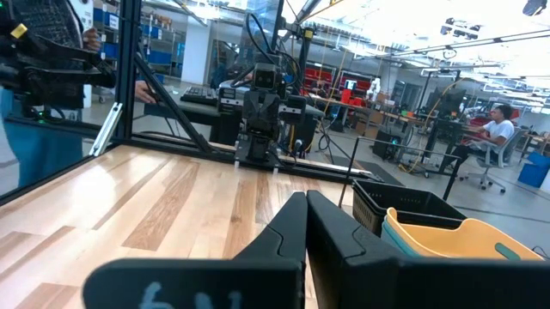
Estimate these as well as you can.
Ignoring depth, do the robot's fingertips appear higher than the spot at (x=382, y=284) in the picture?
yes

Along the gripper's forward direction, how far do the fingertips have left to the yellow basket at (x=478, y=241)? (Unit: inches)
8.0 in

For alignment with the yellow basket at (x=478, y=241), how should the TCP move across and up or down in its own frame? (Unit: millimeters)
251 mm right / 176 mm down

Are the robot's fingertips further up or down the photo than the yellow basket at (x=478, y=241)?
up

